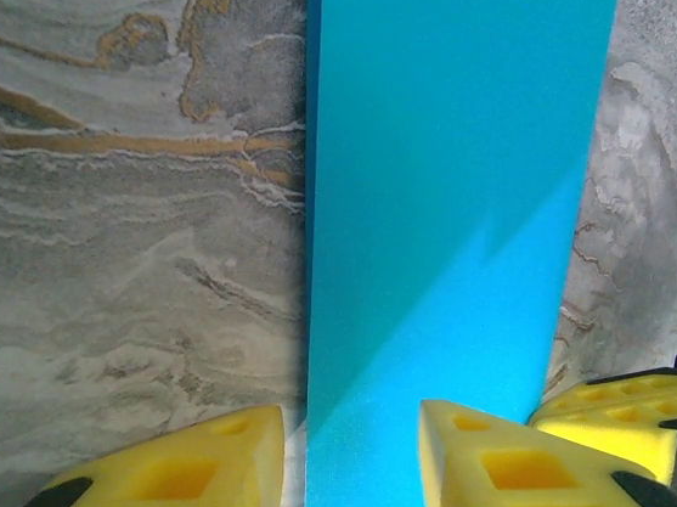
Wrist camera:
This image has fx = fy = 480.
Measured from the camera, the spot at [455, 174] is 10.5 centimetres away.
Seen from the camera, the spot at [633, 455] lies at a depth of 13.5 centimetres.
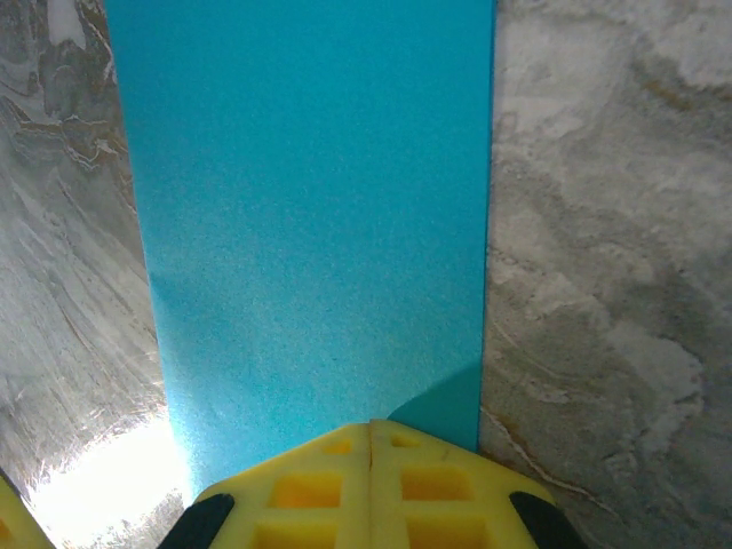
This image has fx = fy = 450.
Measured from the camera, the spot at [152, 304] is 13.5 centimetres away.
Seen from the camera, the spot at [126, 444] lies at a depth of 17.6 centimetres.
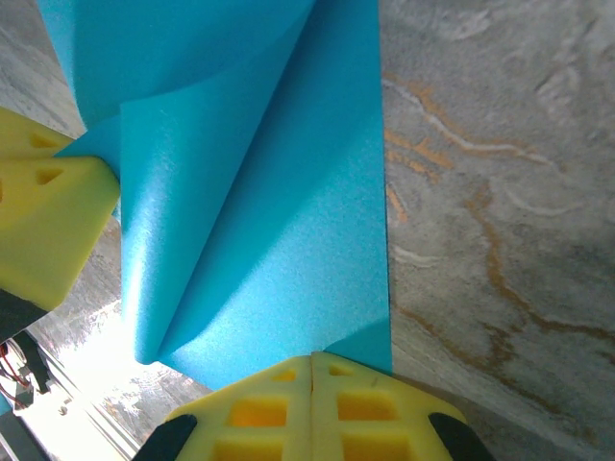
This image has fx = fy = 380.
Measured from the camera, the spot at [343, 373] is 8.0 centimetres away.
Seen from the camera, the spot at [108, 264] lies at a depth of 15.3 centimetres.
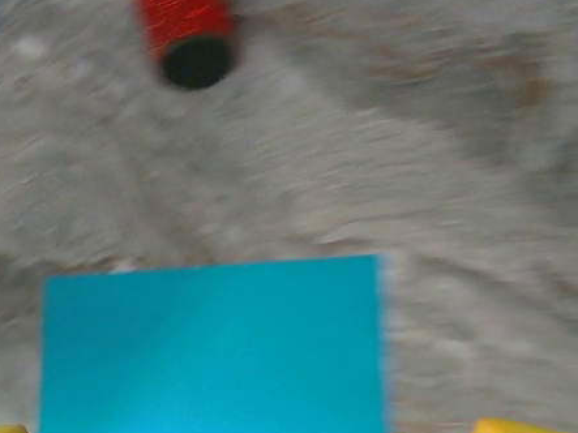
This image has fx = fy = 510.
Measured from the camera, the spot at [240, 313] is 22.6 centimetres away.
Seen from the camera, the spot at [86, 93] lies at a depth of 29.6 centimetres.
